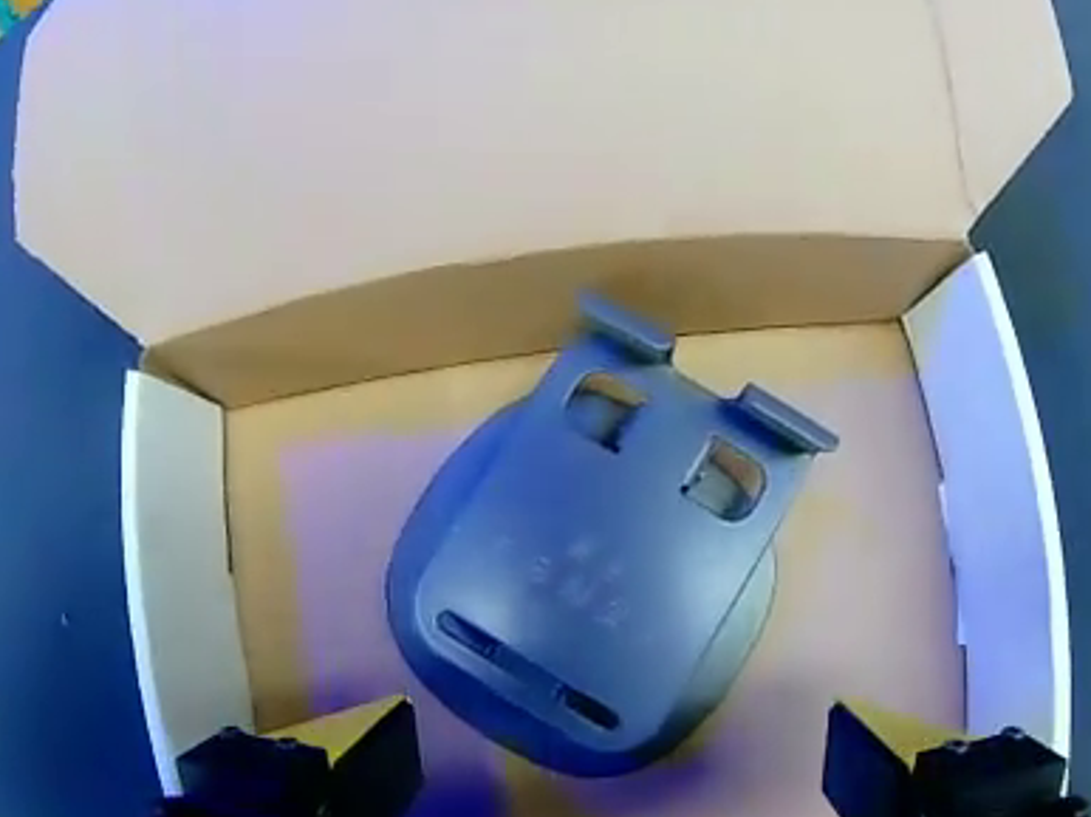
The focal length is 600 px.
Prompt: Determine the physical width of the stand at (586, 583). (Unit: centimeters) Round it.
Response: Roughly 8 centimeters

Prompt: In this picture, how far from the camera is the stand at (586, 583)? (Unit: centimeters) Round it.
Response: Roughly 11 centimeters

